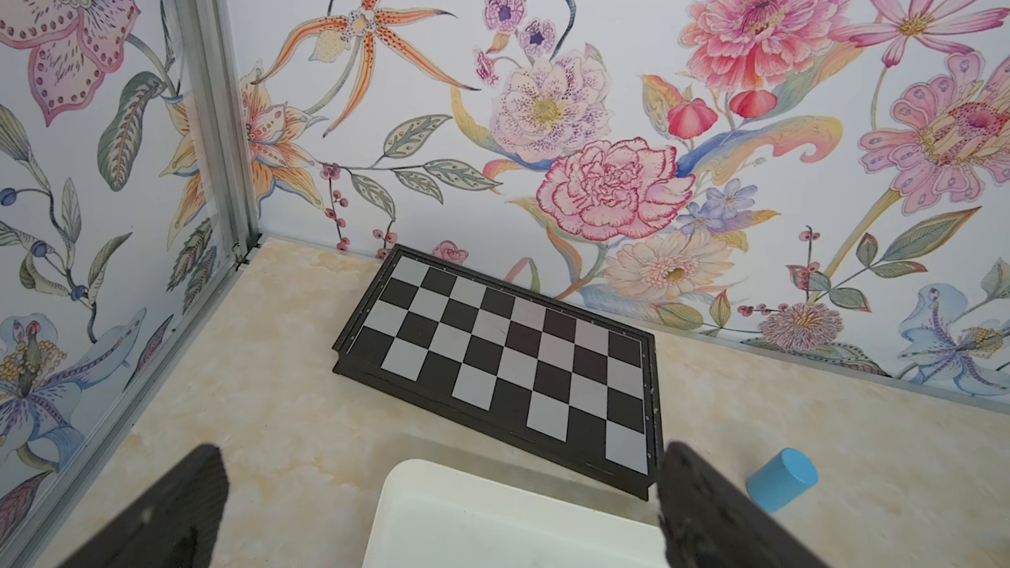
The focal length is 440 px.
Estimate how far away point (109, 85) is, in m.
0.360
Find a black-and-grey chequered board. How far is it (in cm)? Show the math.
Pixel: (539, 372)
Opposite edges: (363, 299), (657, 420)
Size in the image = √((657 − 363)² + (420 − 299)²) = 318 px
Physical size ≈ 31.0 cm
Distance = focal length × physical size / size in the image = 440 × 31.0 / 318 = 42.9 cm
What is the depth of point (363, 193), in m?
0.546
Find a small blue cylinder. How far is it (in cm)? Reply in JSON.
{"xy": [780, 482], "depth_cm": 38.6}
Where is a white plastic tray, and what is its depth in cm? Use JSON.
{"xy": [478, 550], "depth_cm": 34.8}
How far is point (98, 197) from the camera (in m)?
0.372
